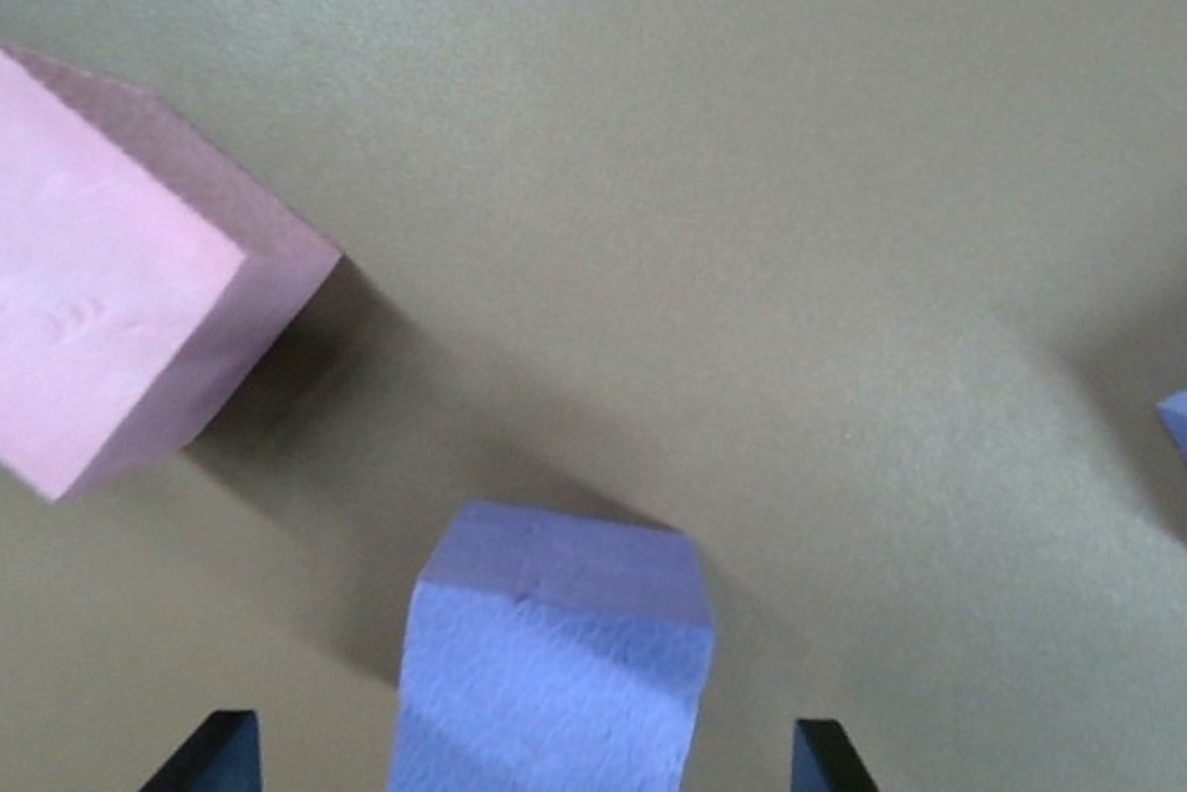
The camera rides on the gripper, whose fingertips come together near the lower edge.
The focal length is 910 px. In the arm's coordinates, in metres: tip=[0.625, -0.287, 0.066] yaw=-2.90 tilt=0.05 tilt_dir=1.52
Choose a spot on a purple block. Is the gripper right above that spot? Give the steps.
Purple block: pixel (559, 634)
Going straight down, the gripper lands at: (533, 727)
Gap right in the image ≈ 0.006 m
Gap up in the image ≈ 0.019 m
Image right, in the arm's axes = (cos(yaw), sin(yaw)) = (cos(-2.90), sin(-2.90)) = (-0.971, -0.239)
Image up, in the arm's axes = (-sin(yaw), cos(yaw)) = (0.239, -0.971)
Move = gap right · image right + gap up · image up = 0.006 · (-0.971, -0.239) + 0.019 · (0.239, -0.971) = (-0.001, -0.020) m
Target = tip + move = (0.625, -0.287) + (-0.001, -0.020) = (0.624, -0.307) m
Distance to move = √((-0.001)² + (-0.020)²) = 0.02002 m
Lined up (within 0.02 m)? 0.02002 ≥ 0.02, so no
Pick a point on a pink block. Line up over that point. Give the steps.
Pink block: pixel (66, 272)
Going straight down, the gripper lands at: (533, 727)
Gap right in the image ≈ -0.084 m
Gap up in the image ≈ 0.090 m
Image right, in the arm's axes = (cos(yaw), sin(yaw)) = (cos(-2.90), sin(-2.90)) = (-0.971, -0.239)
Image up, in the arm's axes = (-sin(yaw), cos(yaw)) = (0.239, -0.971)
Move = gap right · image right + gap up · image up = -0.084 · (-0.971, -0.239) + 0.090 · (0.239, -0.971) = (0.103, -0.067) m
Target = tip + move = (0.625, -0.287) + (0.103, -0.067) = (0.728, -0.354) m
Distance to move = √(0.103² + (-0.067)²) = 0.123 m
Lined up to begin with (within 0.02 m)? 0.123 ≥ 0.02, so no
